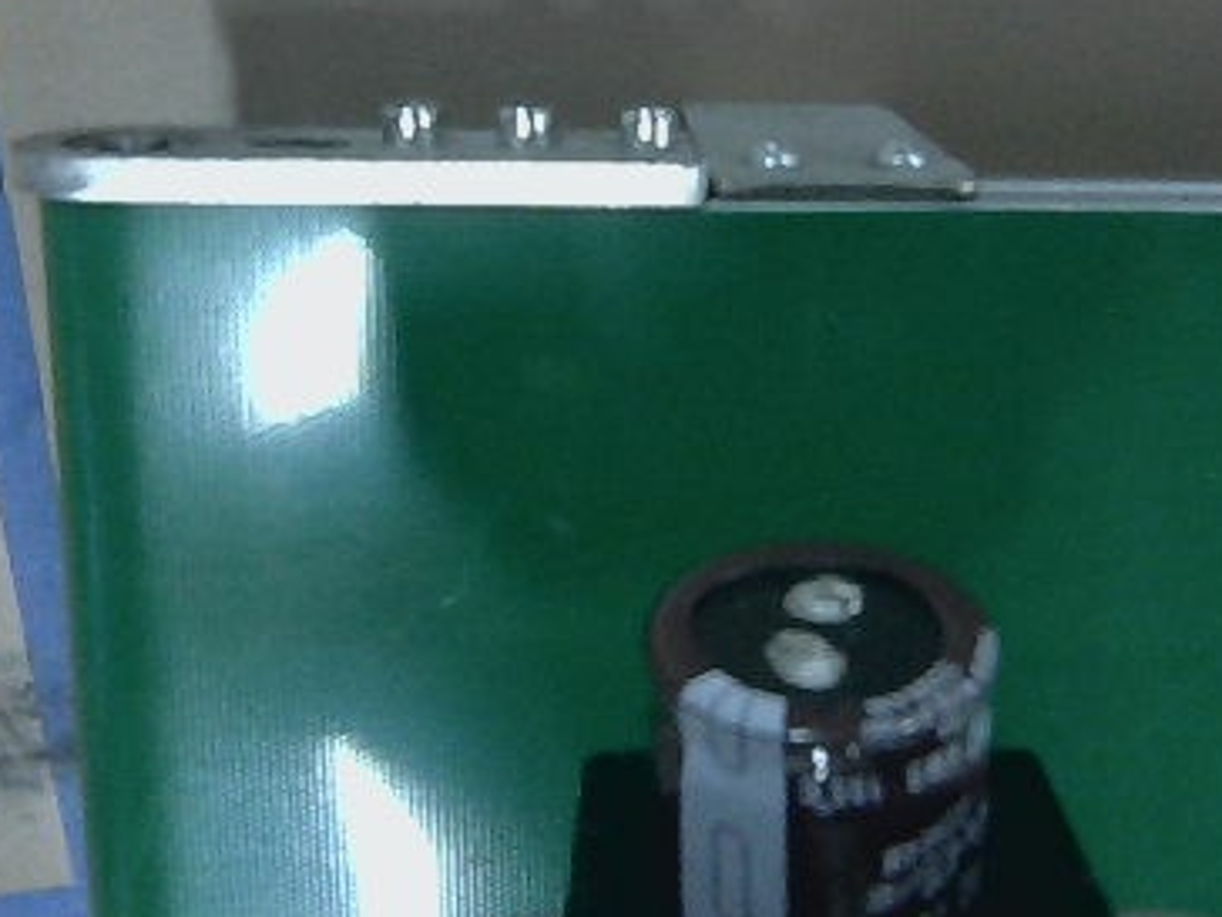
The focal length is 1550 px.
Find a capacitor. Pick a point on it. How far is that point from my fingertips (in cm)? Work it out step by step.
Where the fingertips would meet: at (807, 848), depth ≈ 16.0 cm
Capacitor: at (824, 670), depth ≈ 13.8 cm
Ahead = object depth - fingertip depth = 13.8 - 16.0 = -2.2 cm
Right of the fingertips ≈ 0.0 cm
Down from the fingertips ≈ -2.4 cm
Total distance = sqrt(ahead^2 + right^2 + down^2) = sqrt((-2.2)^2 + 0.0^2 + (-2.4)^2) = 3.3 cm
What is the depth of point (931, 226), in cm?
18.9
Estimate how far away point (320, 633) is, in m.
0.195
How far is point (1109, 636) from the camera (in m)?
0.204
